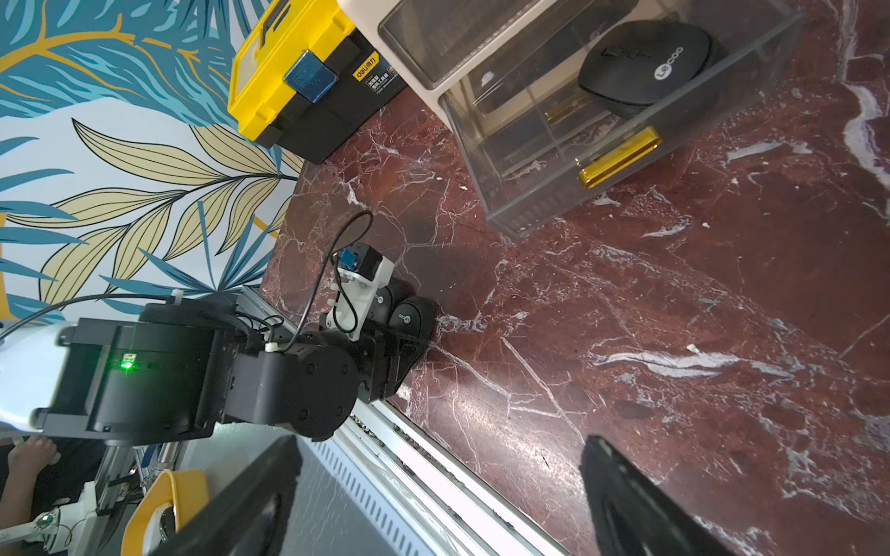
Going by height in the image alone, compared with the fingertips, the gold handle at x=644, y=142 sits higher.
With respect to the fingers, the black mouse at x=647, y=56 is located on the right.
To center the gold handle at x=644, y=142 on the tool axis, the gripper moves 5.1 inches right and 2.7 inches up.
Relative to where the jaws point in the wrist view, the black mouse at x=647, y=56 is 4.6 inches up.
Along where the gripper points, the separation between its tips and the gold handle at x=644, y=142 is 5.8 inches.
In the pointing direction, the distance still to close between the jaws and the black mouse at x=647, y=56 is 7.7 inches.
